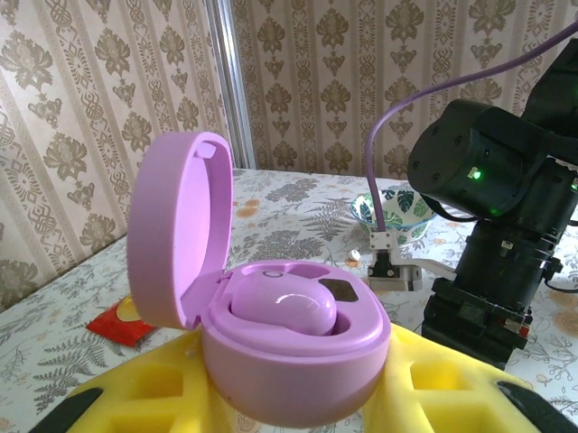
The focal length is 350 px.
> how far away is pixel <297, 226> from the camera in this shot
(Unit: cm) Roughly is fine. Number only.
59
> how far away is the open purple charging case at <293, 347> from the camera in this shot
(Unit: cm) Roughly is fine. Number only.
7
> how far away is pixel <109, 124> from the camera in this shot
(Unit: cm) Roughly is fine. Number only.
60
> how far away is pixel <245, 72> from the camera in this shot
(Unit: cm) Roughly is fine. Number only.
83
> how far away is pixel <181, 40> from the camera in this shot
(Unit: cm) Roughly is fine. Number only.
71
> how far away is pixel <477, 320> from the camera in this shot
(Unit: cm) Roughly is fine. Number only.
24
